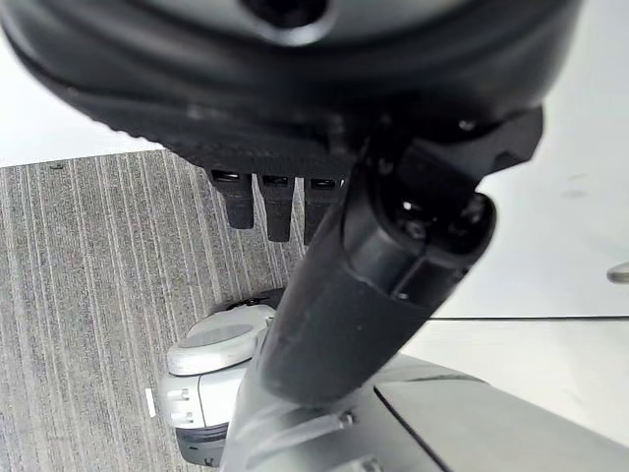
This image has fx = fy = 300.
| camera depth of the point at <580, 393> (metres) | 0.20 |
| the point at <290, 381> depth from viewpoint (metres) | 0.07 |
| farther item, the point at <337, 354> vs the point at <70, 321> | point at <70, 321> |
